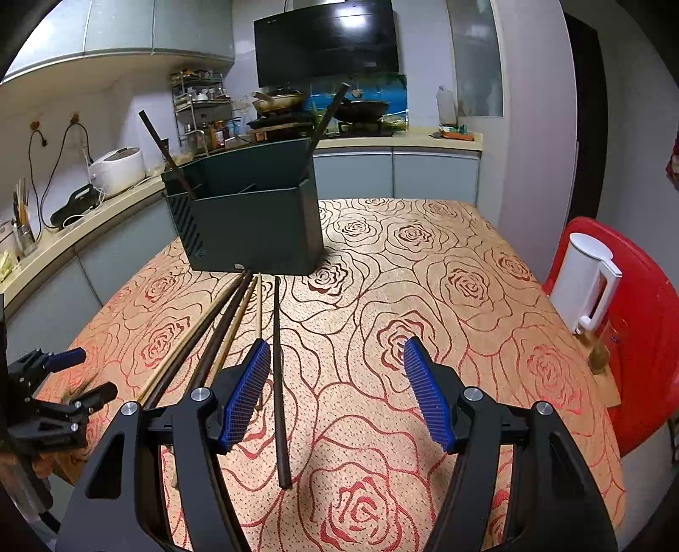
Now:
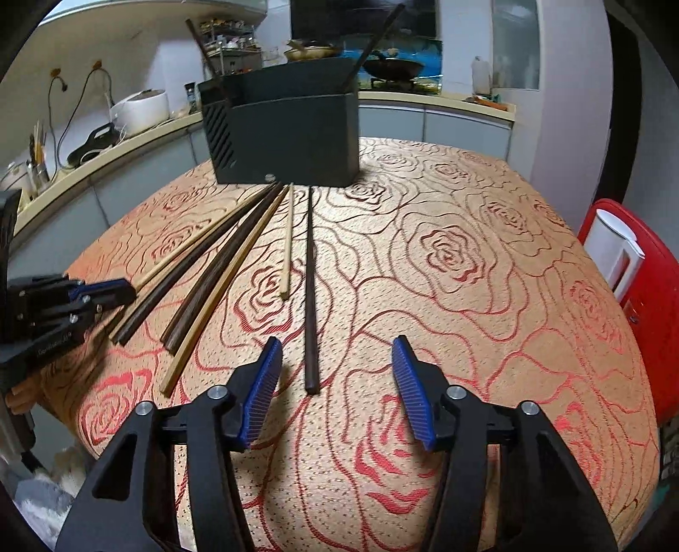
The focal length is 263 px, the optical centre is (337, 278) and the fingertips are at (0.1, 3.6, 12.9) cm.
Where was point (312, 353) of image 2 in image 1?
[283, 456]
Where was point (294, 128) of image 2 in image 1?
[255, 221]
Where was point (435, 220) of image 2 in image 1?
[393, 307]
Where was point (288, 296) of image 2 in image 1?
[261, 406]
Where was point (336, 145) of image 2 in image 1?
[296, 235]
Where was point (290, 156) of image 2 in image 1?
[255, 245]
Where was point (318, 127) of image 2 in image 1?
[277, 220]
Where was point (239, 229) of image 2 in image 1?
[215, 333]
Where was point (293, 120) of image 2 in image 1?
[253, 214]
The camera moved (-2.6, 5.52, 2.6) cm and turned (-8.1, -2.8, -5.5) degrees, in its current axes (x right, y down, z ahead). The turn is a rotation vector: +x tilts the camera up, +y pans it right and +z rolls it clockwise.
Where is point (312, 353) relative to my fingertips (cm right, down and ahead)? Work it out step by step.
Match in image 1: (283, 456)
Lens distortion: too large to triangulate
Depth: about 13.3 cm
Right of the camera = (x - centre x) * depth / focal length = (312 - 337) * 13.3 / 263 = -1.3 cm
Down from the camera = (y - centre y) * depth / focal length = (353 - 278) * 13.3 / 263 = 3.8 cm
Offset = (right, down, depth) - fingertips = (-1.3, 3.8, 13.3) - (0.1, 3.6, 12.9) = (-1.4, 0.2, 0.4) cm
Between the fingers? yes
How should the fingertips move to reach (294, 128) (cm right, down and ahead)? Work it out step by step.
Match in image 1: (255, 221)
Lens distortion: too large to triangulate
Depth: about 26.2 cm
Right of the camera: about -4.9 cm
Down from the camera: about -17.3 cm
Offset = (right, down, depth) - fingertips = (-4.9, -17.3, 26.2) - (0.1, 3.6, 12.9) = (-5.0, -20.9, 13.3) cm
Between the fingers? no
